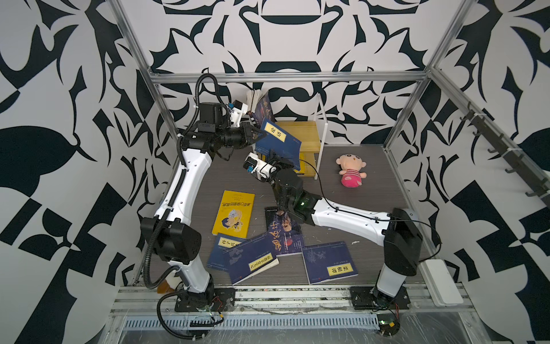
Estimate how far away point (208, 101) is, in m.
1.064
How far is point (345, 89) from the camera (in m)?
1.032
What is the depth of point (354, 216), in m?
0.515
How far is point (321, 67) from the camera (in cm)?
94.8
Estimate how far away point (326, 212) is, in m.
0.552
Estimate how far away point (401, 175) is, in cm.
117.4
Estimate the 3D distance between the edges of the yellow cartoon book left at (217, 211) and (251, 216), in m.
0.150
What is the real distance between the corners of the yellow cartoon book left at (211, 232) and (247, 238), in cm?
15.2
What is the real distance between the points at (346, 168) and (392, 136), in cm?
38.0
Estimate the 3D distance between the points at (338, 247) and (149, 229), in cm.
68.9
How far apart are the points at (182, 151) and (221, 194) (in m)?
0.501
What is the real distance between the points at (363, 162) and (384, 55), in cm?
48.3
